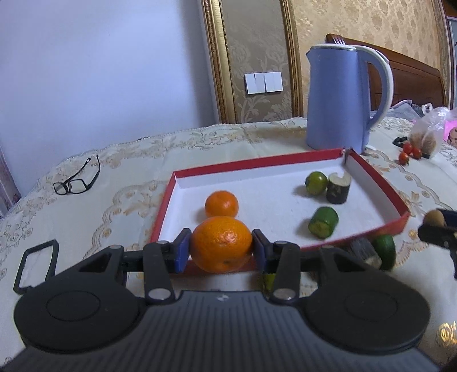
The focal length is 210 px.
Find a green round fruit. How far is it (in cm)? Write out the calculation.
Position in the image: (316, 183)
Endpoints: (312, 196), (318, 171)
Size in pixels = √((318 - 312)² + (196 - 171)²) = 26 px
Physical size ≈ 3.6 cm
Depth = focal length × physical size / size in pixels = 210 × 3.6 / 26 = 29.1 cm
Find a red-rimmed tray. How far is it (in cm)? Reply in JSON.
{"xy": [251, 163], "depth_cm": 34.8}
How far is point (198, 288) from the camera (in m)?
0.20
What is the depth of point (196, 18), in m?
0.72
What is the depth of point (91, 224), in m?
0.30
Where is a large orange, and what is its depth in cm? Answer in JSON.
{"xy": [221, 243], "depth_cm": 12.1}
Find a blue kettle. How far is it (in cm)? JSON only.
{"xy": [339, 97], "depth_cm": 34.2}
